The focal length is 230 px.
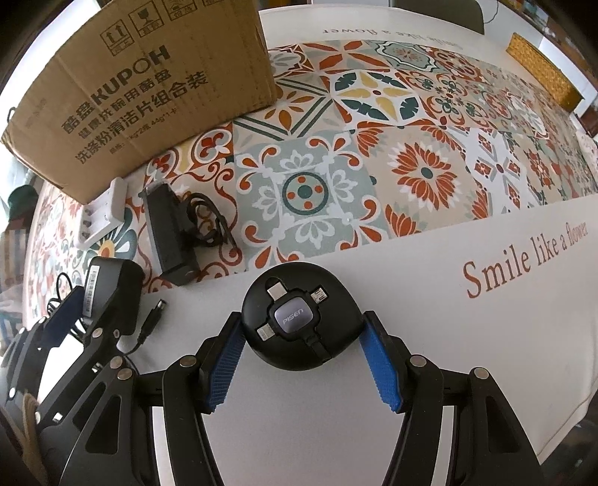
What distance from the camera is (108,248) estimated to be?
15.3cm

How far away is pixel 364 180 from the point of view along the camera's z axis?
0.145 meters

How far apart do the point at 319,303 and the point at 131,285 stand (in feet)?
0.411

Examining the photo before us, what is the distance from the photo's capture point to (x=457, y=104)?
6.38 inches

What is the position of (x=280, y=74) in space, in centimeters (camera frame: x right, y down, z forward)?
(-2.4, -19.5, 18.7)

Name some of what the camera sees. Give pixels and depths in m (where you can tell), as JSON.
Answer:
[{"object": "table", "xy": [411, 337], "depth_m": 0.119}, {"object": "round black PISEN cable hub", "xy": [301, 323]}]

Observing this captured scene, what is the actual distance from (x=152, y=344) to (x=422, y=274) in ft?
0.611

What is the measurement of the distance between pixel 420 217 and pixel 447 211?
0.96 inches

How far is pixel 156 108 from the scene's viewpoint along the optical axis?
12.1cm

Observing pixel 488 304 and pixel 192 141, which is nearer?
pixel 488 304

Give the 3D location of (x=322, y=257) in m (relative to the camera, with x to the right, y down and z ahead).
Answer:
(0.012, 0.000, 0.135)

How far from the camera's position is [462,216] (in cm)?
13.3

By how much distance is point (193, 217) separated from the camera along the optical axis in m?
0.139

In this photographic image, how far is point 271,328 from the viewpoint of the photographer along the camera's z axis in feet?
0.337

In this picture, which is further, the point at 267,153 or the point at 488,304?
the point at 267,153

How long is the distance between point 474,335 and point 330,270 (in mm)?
107

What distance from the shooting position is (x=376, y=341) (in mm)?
89

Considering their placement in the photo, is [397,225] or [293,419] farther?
[397,225]
